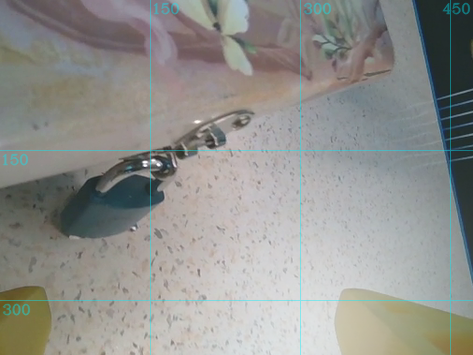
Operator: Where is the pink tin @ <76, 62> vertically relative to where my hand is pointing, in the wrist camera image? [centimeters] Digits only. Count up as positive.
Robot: 6.4
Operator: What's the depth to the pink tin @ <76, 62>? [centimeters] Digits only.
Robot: 4.8
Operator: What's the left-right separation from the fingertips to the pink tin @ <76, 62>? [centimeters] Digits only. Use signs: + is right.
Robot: -1.6
